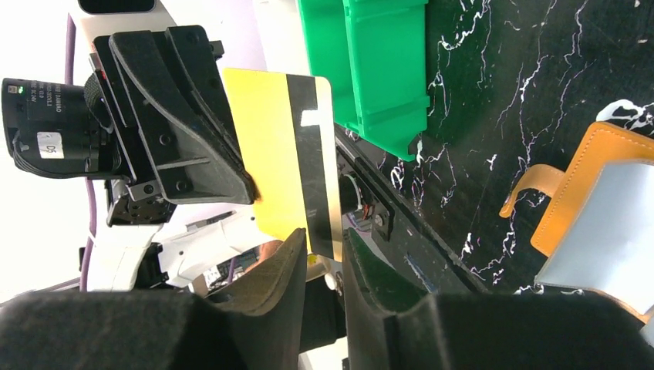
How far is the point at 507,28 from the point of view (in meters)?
0.224

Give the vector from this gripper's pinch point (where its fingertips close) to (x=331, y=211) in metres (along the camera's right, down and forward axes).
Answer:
(0.003, -0.010, -0.012)

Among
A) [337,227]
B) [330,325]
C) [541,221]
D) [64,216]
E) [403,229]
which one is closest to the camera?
[337,227]

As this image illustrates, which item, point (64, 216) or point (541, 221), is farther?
point (64, 216)

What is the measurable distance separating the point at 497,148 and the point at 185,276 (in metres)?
0.444

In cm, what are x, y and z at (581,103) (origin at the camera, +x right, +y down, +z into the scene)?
(14.9, -5.0, 19.4)

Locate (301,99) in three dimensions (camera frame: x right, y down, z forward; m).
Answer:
(-0.009, -0.033, 0.122)

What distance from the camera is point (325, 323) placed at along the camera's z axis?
100.5 centimetres

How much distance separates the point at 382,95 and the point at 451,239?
17.7 cm

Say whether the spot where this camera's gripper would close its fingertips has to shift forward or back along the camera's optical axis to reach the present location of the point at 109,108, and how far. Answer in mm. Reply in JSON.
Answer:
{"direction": "forward", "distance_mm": 49}

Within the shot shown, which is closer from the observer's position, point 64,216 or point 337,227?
point 337,227

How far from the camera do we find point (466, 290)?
370mm

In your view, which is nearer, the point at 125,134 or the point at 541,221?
the point at 125,134

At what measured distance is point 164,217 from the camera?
0.341m

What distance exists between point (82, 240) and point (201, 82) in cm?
74.9

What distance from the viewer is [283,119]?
0.429 feet

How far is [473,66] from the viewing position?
0.261 metres

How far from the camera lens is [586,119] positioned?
19.5cm

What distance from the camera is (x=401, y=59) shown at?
0.964ft

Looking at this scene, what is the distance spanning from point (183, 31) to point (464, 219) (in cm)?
28.8

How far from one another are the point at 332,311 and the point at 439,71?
0.868m

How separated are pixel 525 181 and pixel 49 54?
2.309 feet

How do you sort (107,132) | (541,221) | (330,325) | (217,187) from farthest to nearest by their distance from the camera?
(330,325) > (107,132) > (541,221) > (217,187)

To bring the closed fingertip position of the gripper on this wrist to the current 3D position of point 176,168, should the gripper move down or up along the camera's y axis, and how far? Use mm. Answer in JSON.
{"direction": "up", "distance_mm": 31}

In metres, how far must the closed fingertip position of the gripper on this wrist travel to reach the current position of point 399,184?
0.306

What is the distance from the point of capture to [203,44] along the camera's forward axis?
202mm

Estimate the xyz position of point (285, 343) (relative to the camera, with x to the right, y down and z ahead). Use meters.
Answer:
(-0.008, 0.029, 0.063)
